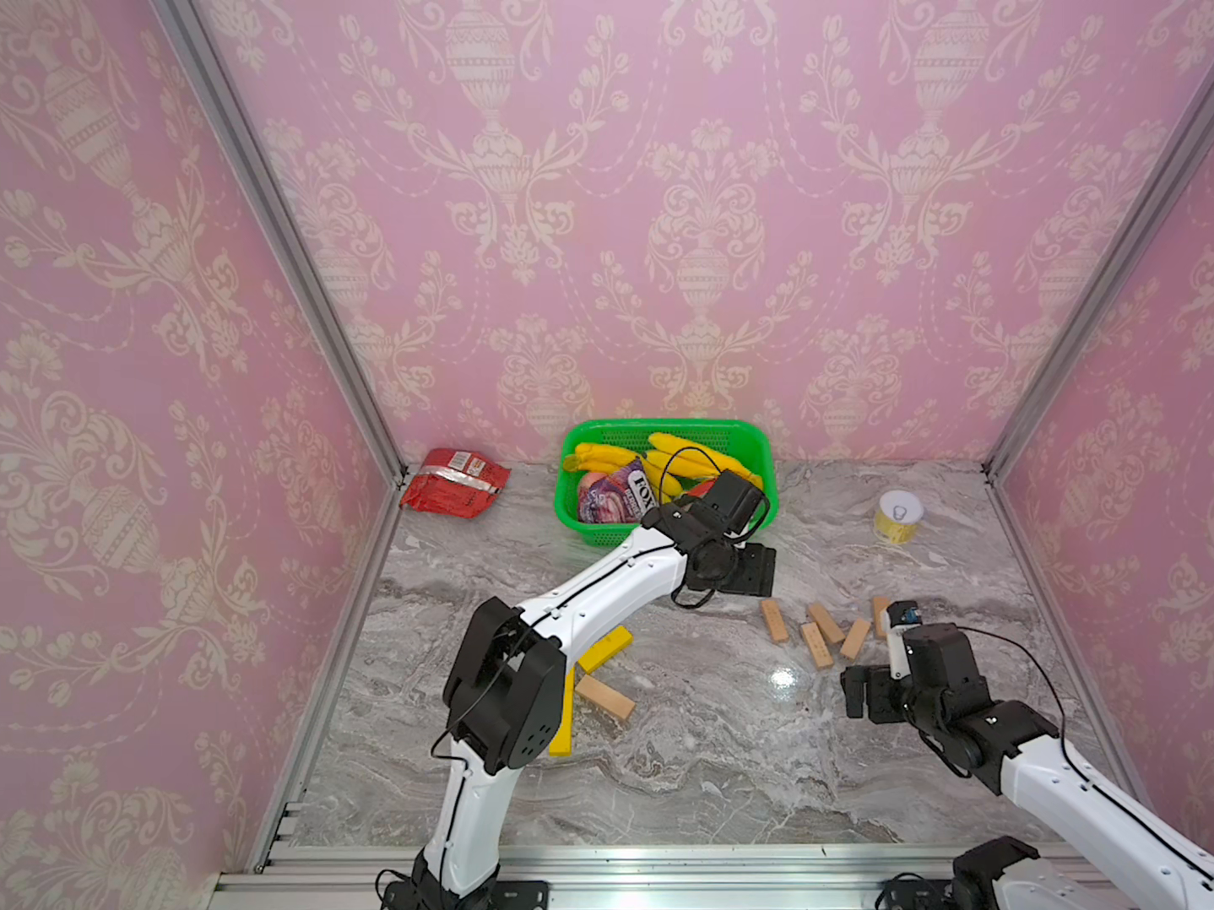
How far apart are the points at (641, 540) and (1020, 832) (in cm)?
64.7
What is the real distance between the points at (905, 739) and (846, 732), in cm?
8.2
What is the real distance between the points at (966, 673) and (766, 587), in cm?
25.2
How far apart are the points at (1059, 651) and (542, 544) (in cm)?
86.9
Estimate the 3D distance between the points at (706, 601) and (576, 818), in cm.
33.7
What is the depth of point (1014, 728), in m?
0.593
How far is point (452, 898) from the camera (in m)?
0.631
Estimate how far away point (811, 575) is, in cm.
107.4
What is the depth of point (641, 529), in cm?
64.6
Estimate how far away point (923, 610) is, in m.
1.030
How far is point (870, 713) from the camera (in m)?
0.770
